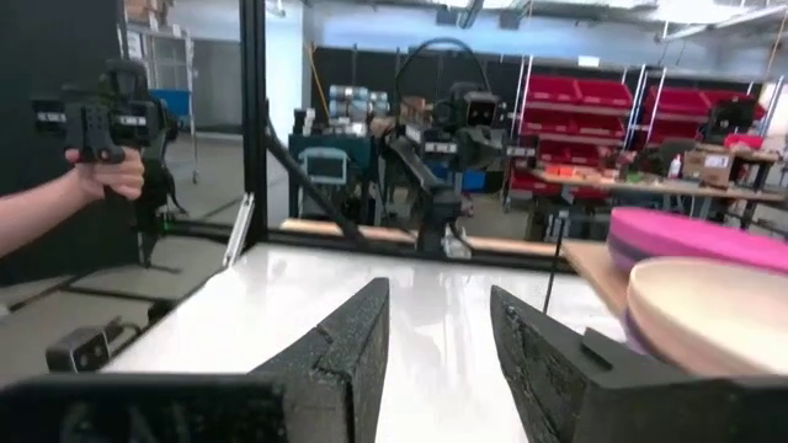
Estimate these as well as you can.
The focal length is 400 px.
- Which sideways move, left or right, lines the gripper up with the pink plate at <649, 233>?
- Right.
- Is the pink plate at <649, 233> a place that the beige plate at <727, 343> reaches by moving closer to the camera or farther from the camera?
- Farther.
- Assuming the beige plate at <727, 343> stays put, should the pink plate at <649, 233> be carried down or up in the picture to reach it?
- Down.
